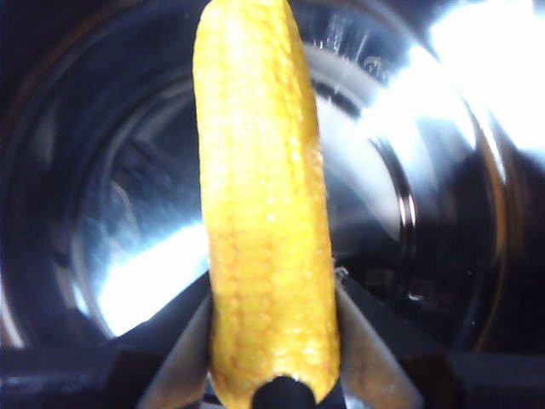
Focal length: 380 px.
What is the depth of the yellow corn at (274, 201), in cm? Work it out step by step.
Actual size ≈ 3.5 cm
Edges: (201, 206), (325, 198)
Apparent size = √((325 - 201)² + (206 - 198)²) = 124 px
Depth = focal length × actual size / apparent size = 380 × 3.5 / 124 = 10.7 cm
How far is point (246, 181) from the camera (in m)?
0.10
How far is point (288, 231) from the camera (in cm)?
10.0
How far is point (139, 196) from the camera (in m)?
0.17
